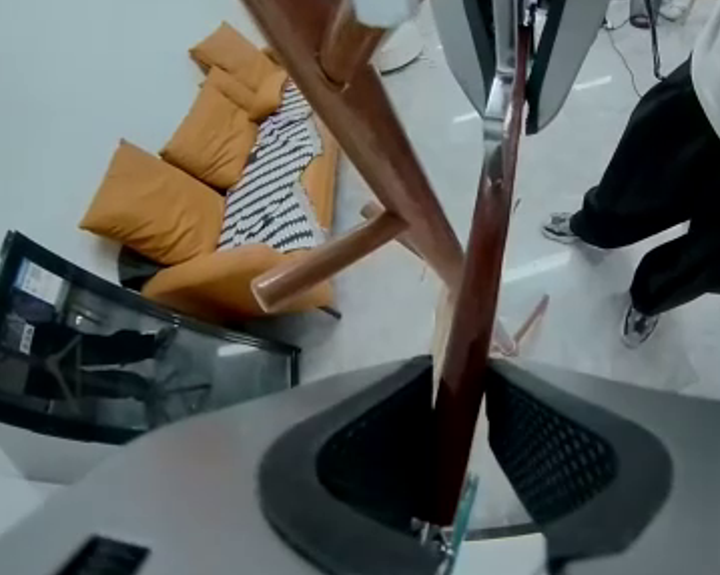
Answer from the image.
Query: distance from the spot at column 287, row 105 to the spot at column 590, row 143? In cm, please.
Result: ~151.4 centimeters
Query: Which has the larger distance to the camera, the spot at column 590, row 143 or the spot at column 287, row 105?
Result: the spot at column 287, row 105
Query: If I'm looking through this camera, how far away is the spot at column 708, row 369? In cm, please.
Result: ~57.9 centimeters
